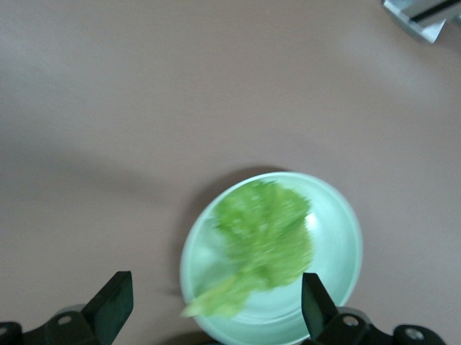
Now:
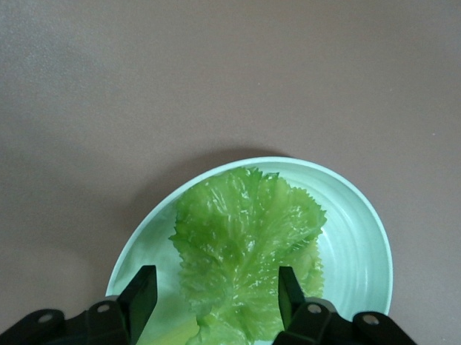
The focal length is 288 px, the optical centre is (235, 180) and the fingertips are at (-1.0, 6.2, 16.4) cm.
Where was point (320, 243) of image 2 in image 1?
[307, 221]
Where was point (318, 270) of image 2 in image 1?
[307, 239]
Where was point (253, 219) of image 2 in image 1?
[261, 211]
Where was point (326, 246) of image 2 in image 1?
[312, 222]
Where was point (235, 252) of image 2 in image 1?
[254, 231]
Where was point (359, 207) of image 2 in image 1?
[330, 196]
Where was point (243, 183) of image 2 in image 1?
[252, 191]
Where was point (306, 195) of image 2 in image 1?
[294, 192]
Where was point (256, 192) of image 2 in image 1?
[262, 196]
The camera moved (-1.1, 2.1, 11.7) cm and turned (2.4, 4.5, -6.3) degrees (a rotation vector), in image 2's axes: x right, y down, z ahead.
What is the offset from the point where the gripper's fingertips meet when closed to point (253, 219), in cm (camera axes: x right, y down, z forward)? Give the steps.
Same point in image 1: (261, 211)
Lens distortion: small
Corrected for the turn = (261, 211) rotated by (-2.4, -4.5, 6.3) degrees = (234, 225)
Parallax in x = 234 − 253 = -19 px
Pixels from centre = 234 − 235 = -1 px
Depth = (focal length × move right − pixels from centre × move ahead) ÷ parallax = (288 × (-1.1) − (-1) × 11.7) ÷ (-19) = (-316.8 − (-11.7)) ÷ (-19) = -305.1 ÷ (-19) = 16.1 cm
Right of the camera = (x − centre x) × depth ÷ focal length = (253 − 235) × 16.1 ÷ 288 = 1.0 cm
Down from the camera = (y − centre y) × depth ÷ focal length = (219 − 180) × 16.1 ÷ 288 = 2.2 cm
Offset = (right, down, depth) − fingertips = (1.0, 2.2, 16.1) − (-1.0, 6.2, 16.4) = (2.0, -4.0, -0.3) cm
Would the fingertips close on that exact spot? no
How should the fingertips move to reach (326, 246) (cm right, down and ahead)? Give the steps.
Same point in image 1: (312, 222)
Lens distortion: small
Corrected for the turn = (312, 222) rotated by (-2.4, -4.5, 6.3) degrees = (283, 240)
Parallax in x = 283 − 326 = -43 px
Pixels from centre = 283 − 235 = 48 px
Depth = (focal length × move right − pixels from centre × move ahead) ÷ parallax = (288 × (-1.1) − 48 × 11.7) ÷ (-43) = (-316.8 − 561.6) ÷ (-43) = -878.4 ÷ (-43) = 20.4 cm
Right of the camera = (x − centre x) × depth ÷ focal length = (326 − 235) × 20.4 ÷ 288 = 6.4 cm
Down from the camera = (y − centre y) × depth ÷ focal length = (246 − 180) × 20.4 ÷ 288 = 4.7 cm
Offset = (right, down, depth) − fingertips = (6.4, 4.7, 20.4) − (-1.0, 6.2, 16.4) = (7.4, -1.5, 4.0) cm
Would the fingertips close on that exact spot? no
